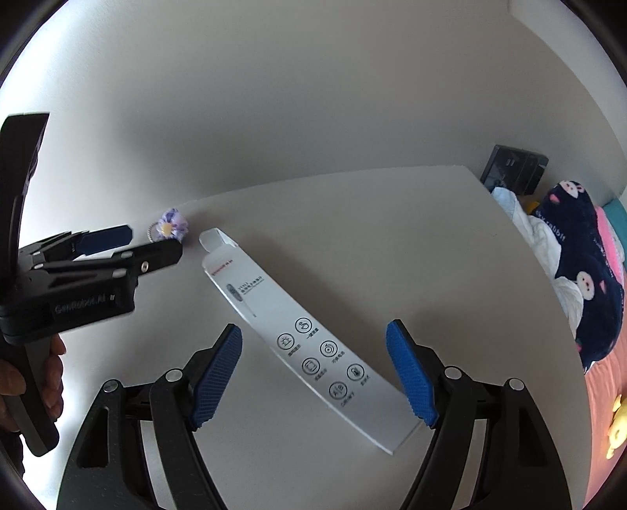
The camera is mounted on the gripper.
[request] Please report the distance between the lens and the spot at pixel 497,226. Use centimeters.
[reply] 18.7 cm.
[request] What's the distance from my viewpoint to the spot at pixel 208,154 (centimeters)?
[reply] 19.1 cm.
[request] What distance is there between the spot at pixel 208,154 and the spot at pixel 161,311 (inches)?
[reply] 5.6 in.
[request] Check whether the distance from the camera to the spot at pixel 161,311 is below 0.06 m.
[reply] No.
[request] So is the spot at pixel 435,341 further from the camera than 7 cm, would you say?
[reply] Yes.
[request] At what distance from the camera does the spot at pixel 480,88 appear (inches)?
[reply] 6.3 in.
